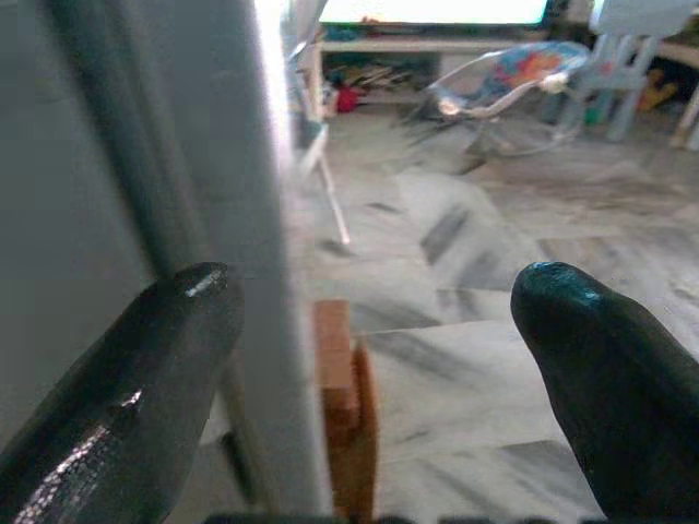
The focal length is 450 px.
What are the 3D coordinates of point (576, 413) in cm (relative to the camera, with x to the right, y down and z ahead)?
(4.1, 2.7, 8.1)

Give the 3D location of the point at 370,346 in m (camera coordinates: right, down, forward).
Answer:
(0.042, 0.187, 0.997)

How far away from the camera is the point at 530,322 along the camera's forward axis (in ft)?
0.324

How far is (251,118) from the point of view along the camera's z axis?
119 mm

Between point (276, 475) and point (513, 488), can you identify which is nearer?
point (276, 475)

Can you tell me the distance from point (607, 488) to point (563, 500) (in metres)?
0.857

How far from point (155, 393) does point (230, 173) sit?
0.075 metres

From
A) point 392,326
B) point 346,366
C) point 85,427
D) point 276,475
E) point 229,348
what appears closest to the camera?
point 85,427

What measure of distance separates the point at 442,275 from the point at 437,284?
0.133 ft

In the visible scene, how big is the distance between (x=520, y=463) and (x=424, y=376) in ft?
0.788

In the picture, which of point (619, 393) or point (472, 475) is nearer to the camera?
point (619, 393)

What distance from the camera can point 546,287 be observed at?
93mm

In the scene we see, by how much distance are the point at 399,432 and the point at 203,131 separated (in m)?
0.828

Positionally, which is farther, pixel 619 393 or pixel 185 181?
pixel 185 181

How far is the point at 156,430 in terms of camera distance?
63 millimetres

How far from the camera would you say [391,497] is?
771 millimetres

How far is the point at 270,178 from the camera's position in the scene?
126 millimetres

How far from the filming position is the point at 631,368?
66 mm

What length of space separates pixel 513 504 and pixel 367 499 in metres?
0.266

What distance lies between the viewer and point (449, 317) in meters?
1.077

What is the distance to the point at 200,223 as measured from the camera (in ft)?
0.411

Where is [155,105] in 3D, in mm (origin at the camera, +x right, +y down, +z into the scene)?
(-48, -38, 108)

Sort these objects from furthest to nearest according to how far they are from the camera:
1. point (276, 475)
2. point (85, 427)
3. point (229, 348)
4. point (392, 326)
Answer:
point (392, 326), point (276, 475), point (229, 348), point (85, 427)
